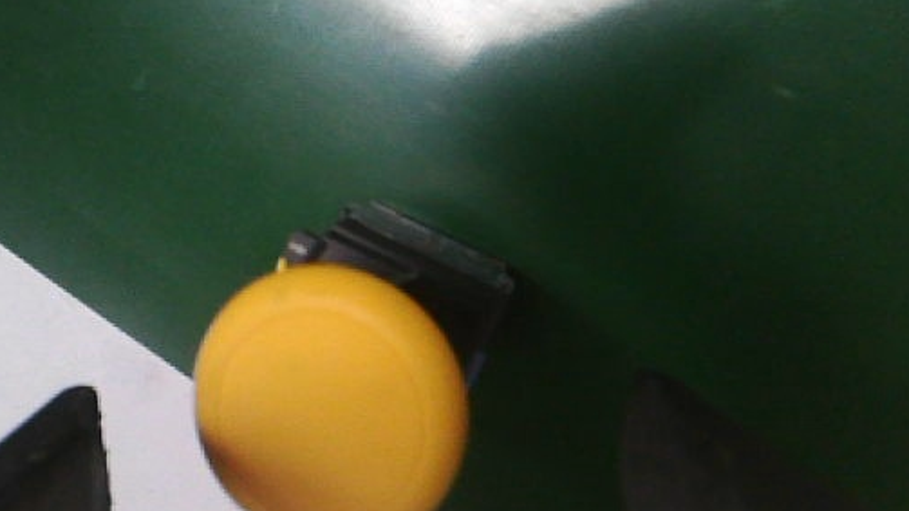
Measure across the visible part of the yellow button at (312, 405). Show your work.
True size: about 3.4 cm
Endpoints: (197, 405), (467, 405)
Apparent size = 467 - 197 = 270 px
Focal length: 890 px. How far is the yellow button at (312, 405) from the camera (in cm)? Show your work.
Depth = focal length * true size / apparent size = 890 * 3.4 / 270 = 11.2 cm
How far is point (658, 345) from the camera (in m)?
0.182
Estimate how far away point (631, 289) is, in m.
0.182
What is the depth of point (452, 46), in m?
0.183
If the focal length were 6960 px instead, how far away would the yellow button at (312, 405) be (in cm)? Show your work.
Depth = focal length * true size / apparent size = 6960 * 3.4 / 270 = 87.6 cm
